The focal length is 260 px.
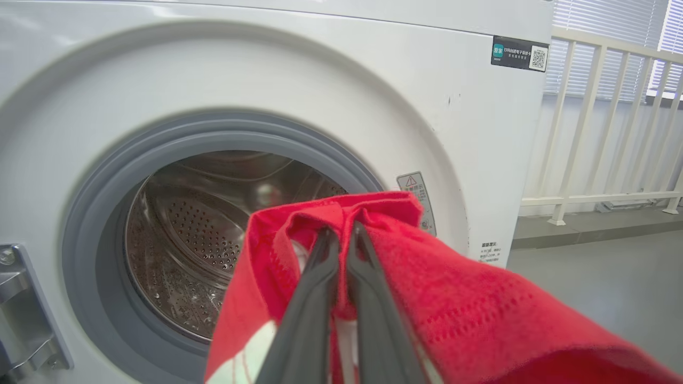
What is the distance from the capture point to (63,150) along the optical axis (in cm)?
18.3

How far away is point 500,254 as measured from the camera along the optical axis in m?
0.296

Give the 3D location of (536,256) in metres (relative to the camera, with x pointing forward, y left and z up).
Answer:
(1.163, -0.892, -0.330)

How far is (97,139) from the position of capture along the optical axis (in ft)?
0.613

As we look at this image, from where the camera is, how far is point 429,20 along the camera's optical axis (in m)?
0.209

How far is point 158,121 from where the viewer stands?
19.4cm

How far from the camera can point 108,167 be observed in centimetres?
19.3

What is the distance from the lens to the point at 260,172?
56.6cm

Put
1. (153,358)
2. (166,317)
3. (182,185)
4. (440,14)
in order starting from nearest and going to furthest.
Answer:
1. (440,14)
2. (153,358)
3. (166,317)
4. (182,185)

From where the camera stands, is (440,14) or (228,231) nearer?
(440,14)

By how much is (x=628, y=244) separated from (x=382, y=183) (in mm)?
1772

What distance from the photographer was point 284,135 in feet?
0.721

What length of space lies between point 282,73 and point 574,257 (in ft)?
5.010

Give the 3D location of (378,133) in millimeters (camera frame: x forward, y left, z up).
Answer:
(238, -34, 47)

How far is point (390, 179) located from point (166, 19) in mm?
215

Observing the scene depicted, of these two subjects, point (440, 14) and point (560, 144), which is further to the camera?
point (560, 144)

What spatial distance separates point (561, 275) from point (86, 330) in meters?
1.417

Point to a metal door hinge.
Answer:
(21, 314)
